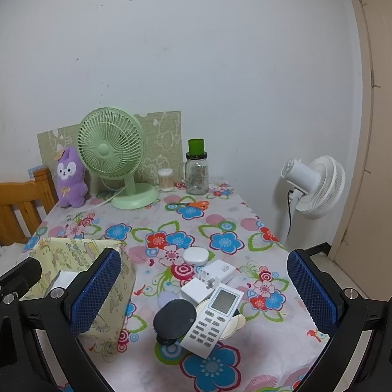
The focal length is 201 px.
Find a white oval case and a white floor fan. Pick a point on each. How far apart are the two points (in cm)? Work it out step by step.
White oval case: at (196, 256), depth ~ 40.0 cm
White floor fan: at (316, 186), depth ~ 73.5 cm
Offset across the image ~ 50.6 cm
Depth offset = 73.5 - 40.0 = 33.5 cm
Total distance = sqrt(offset across the image**2 + depth offset**2) = sqrt(50.6**2 + 33.5**2) = 60.7 cm
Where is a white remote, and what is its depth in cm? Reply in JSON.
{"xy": [214, 317], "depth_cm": 25.2}
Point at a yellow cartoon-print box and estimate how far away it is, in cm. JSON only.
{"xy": [82, 256], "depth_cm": 32.3}
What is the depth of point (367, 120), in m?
0.814
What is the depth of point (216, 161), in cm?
81.6
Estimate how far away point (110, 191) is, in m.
0.740
